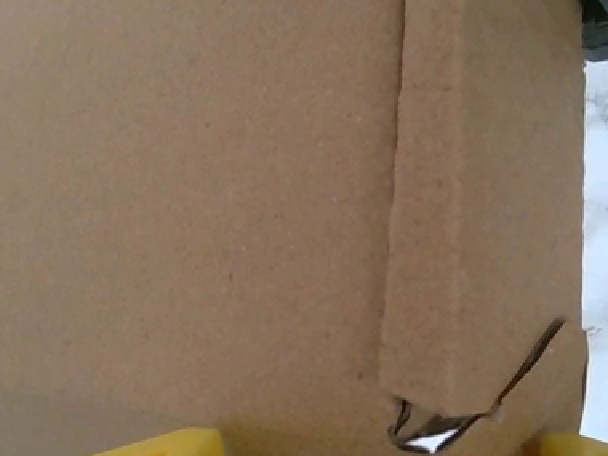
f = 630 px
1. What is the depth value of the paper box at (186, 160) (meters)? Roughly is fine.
0.11 meters
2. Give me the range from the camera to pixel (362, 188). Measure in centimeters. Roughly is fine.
8 centimeters
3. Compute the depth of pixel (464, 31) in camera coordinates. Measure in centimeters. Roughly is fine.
7 centimeters
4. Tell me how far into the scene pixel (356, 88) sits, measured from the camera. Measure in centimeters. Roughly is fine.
8 centimeters
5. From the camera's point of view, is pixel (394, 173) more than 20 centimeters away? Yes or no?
no
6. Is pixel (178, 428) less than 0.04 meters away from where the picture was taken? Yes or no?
no
